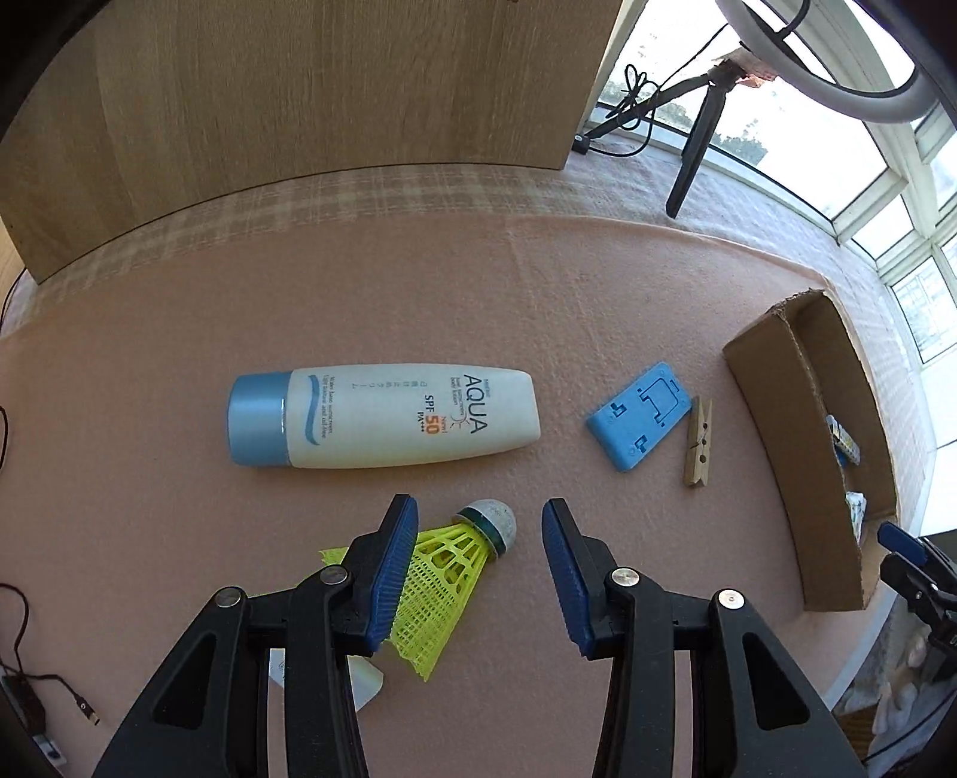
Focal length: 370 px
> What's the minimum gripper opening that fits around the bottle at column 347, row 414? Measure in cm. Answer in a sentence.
A gripper closing on the bottle at column 347, row 414 needs an opening of about 4.4 centimetres.
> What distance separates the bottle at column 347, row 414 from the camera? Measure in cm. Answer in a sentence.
Seen from the camera, the bottle at column 347, row 414 lies at a depth of 14.3 centimetres.
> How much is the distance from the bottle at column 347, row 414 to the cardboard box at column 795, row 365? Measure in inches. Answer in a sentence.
The bottle at column 347, row 414 and the cardboard box at column 795, row 365 sit about 10.5 inches from each other.
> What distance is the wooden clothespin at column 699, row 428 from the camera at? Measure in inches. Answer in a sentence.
Seen from the camera, the wooden clothespin at column 699, row 428 lies at a depth of 7.8 inches.
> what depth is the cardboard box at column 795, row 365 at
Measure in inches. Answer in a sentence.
The cardboard box at column 795, row 365 has a depth from the camera of 7.0 inches.
